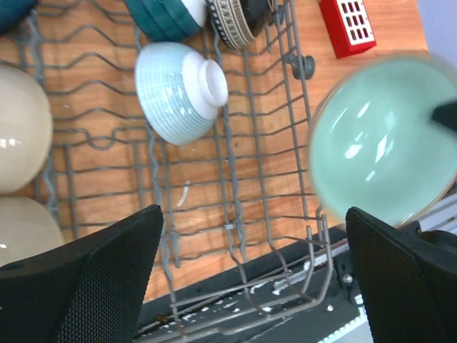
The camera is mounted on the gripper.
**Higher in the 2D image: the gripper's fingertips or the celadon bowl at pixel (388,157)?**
the celadon bowl at pixel (388,157)

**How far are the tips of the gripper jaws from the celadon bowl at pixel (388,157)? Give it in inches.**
4.9

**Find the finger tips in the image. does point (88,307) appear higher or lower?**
lower

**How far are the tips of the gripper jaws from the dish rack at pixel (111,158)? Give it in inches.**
10.3

